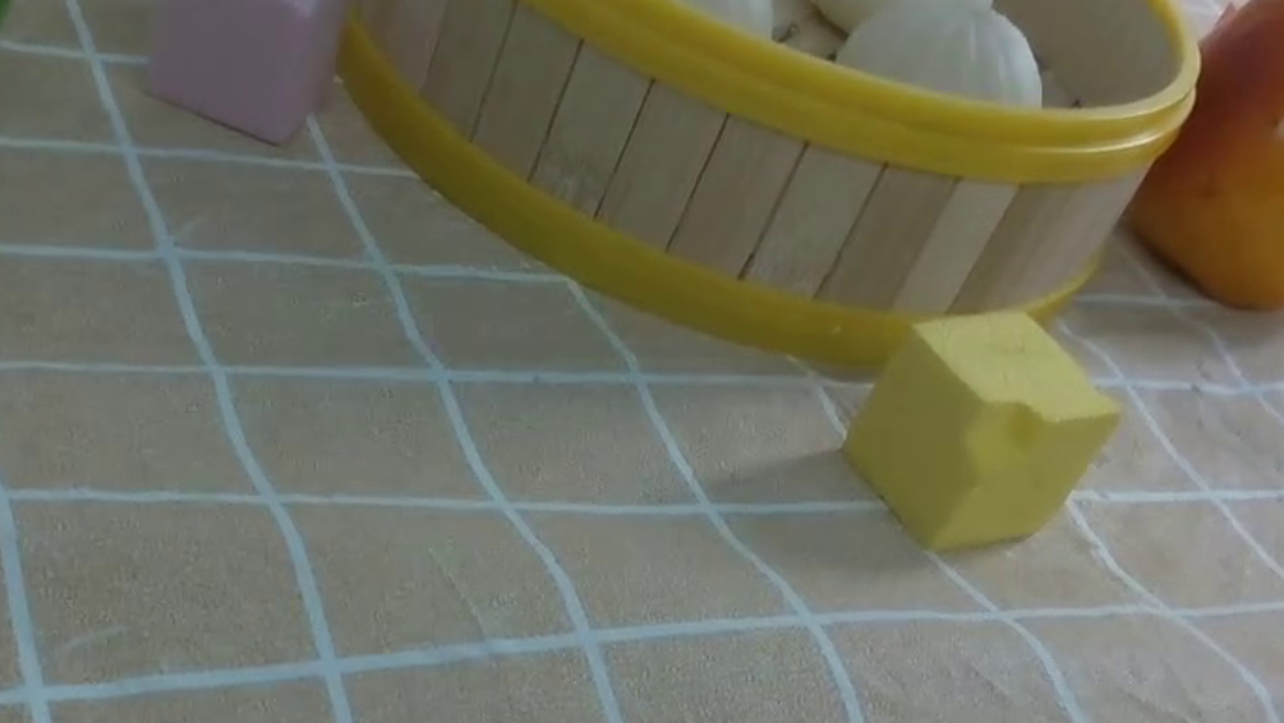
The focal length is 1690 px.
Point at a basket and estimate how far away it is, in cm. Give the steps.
Location: (789, 199)
Endpoints: (378, 133), (1174, 133)
Apparent size = 1174 - 378 = 796 px
Real size ≈ 18.2 cm
Depth = focal length · real size / apparent size = 1690 · 18.2 / 796 = 38.6 cm
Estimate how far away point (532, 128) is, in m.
0.37
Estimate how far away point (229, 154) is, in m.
0.38
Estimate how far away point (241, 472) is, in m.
0.31
